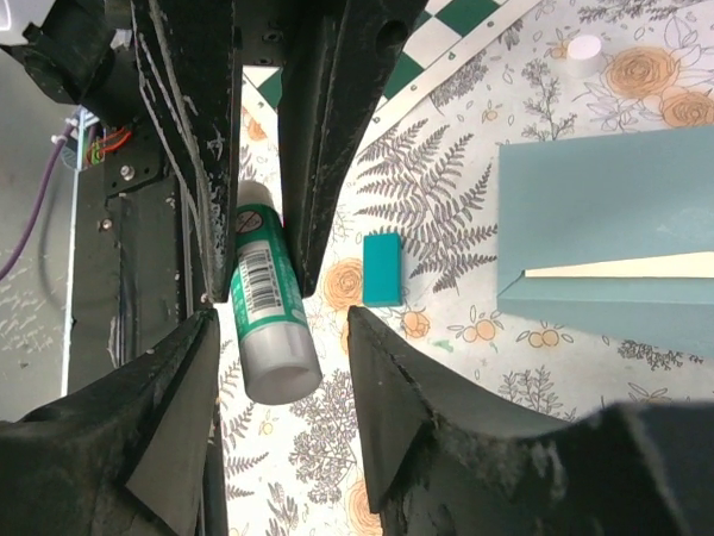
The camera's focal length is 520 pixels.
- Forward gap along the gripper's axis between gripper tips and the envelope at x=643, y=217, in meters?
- 0.13 m forward.
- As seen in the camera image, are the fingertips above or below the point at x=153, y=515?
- In the camera image, the fingertips are above the point at x=153, y=515.
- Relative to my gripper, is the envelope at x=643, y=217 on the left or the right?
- I'd say right.
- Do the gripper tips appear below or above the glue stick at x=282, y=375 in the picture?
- The gripper tips appear above the glue stick at x=282, y=375 in the picture.
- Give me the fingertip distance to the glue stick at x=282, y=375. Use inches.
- It measures 1 in.
